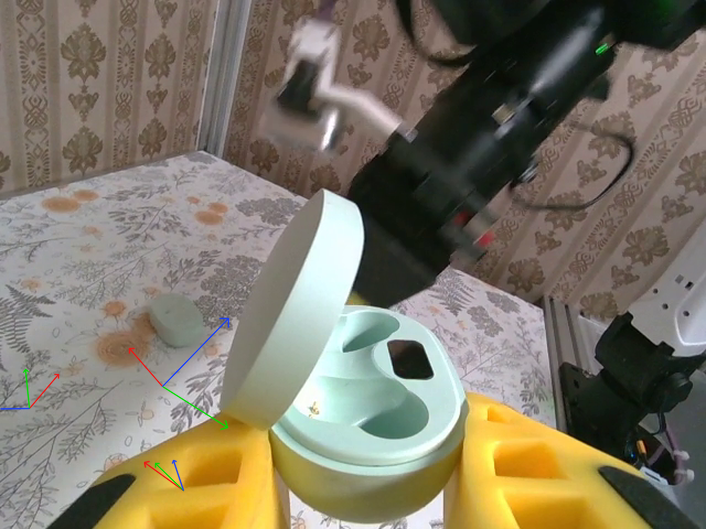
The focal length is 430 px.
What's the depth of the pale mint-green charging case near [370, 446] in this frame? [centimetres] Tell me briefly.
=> Estimated at 6.8 cm.
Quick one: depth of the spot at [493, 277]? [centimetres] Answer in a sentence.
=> It's 81.6 cm away.
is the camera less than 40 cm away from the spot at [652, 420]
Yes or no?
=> no
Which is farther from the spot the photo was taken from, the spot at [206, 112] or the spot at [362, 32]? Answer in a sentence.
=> The spot at [206, 112] lies farther out.
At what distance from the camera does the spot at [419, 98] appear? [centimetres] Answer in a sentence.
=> I'd estimate 73.9 cm.
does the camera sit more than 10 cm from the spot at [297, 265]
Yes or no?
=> no
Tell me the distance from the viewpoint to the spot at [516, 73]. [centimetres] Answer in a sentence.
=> The spot at [516, 73] sits about 20.0 cm away.
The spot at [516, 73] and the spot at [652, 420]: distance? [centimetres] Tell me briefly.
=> Straight line: 56.3 cm.
